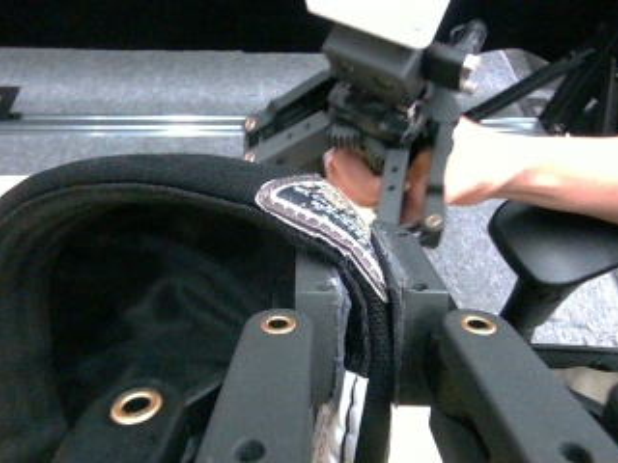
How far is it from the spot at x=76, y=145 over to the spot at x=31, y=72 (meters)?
0.39
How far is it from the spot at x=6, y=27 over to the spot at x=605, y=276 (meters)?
1.85
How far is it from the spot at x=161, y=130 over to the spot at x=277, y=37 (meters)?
0.45
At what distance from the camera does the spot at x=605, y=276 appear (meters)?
1.17
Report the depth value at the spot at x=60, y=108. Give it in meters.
1.32
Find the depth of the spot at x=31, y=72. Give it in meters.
1.40
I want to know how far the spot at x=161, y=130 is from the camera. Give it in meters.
1.31
